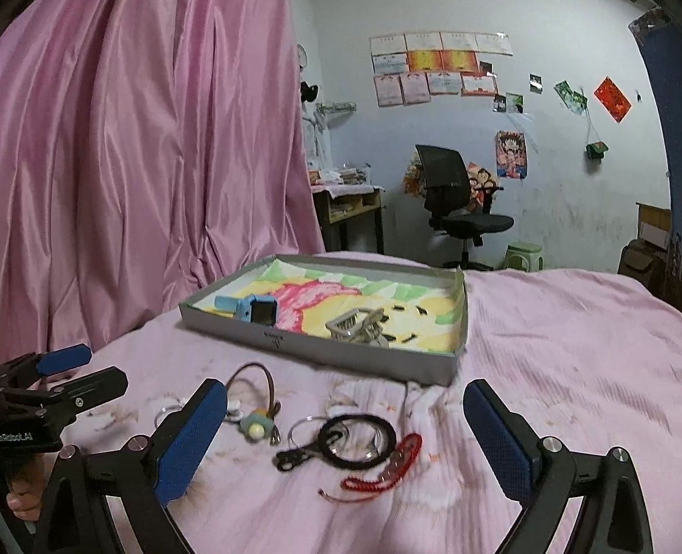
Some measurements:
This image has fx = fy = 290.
Where in the image can you see a blue watch?
Answer:
251,310
Estimate, in the real 3D scene, the distance from the surface at 355,135 to the surface at 389,398. Answer in a sentence.
Answer:
From the surface at 355,135 to the surface at 389,398 it is 88.2 inches.
Locate a shallow grey box and estimate the distance from the camera (inches).
Answer:
322,348, 10.5 inches
What's the camera's distance to the surface at 278,170? Answer in a sentence.
Answer:
The image puts the surface at 278,170 at a depth of 44.3 inches.
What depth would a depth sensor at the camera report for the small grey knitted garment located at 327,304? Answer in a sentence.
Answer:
The camera can't see the small grey knitted garment from here.
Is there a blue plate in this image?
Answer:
no
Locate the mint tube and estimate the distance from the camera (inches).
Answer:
This photo doesn't show any mint tube.
